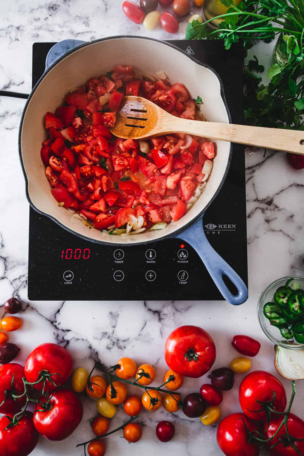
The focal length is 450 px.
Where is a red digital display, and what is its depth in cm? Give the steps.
Pixel: (75, 254)
Edges: (61, 254), (89, 253)
Size in pixels = √((89 - 61)² + (254 - 253)²) = 28 px
True size ≈ 3.9 cm
Distance from the camera = focal length · true size / size in pixels = 450 · 3.9 / 28 = 62.7 cm
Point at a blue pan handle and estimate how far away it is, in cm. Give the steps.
Pixel: (214, 263)
Edges: (189, 228), (243, 302)
Size in pixels = √((243 - 189)² + (302 - 228)²) = 92 px
True size ≈ 12.1 cm
Distance from the camera = focal length · true size / size in pixels = 450 · 12.1 / 92 = 59.2 cm
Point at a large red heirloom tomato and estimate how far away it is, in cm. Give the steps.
Pixel: (190, 351)
Edges: (173, 330), (206, 371)
Size in pixels = √((206 - 173)² + (371 - 330)²) = 53 px
True size ≈ 7.1 cm
Distance from the camera = focal length · true size / size in pixels = 450 · 7.1 / 53 = 60.3 cm
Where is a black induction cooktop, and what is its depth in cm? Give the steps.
Pixel: (156, 259)
Edges: (79, 299), (241, 44)
Size in pixels = √((241 - 79)² + (299 - 44)²) = 302 px
True size ≈ 41.9 cm
Distance from the camera = focal length · true size / size in pixels = 450 · 41.9 / 302 = 62.4 cm
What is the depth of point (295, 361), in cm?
63.0
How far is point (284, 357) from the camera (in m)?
0.636
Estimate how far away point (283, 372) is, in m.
0.632
